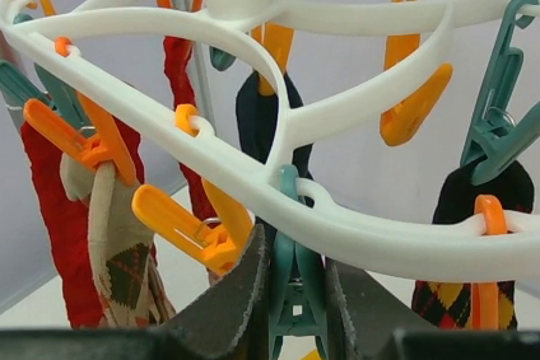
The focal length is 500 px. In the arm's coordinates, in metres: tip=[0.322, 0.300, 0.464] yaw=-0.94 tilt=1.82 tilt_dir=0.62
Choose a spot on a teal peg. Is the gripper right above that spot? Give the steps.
Teal peg: at (291, 305)
Spot straight below the gripper: (299, 238)
Gap right in the image: about -0.002 m
Gap up in the image: about -0.025 m
Image right, in the arm's axes = (cos(yaw), sin(yaw)) = (cos(-0.94), sin(-0.94)) = (0.590, -0.808)
Image up, in the arm's axes = (-sin(yaw), cos(yaw)) = (0.808, 0.590)
Move = gap right * image right + gap up * image up = -0.002 * (0.590, -0.808) + (-0.025) * (0.808, 0.590) = (-0.021, -0.013) m
Goal = tip + move = (0.322, 0.300) + (-0.021, -0.013) = (0.301, 0.287) m
Length of the move = sqrt((-0.021)^2 + (-0.013)^2) = 0.025 m
Lined up (within 0.02 m)? 0.025 >= 0.02, so no
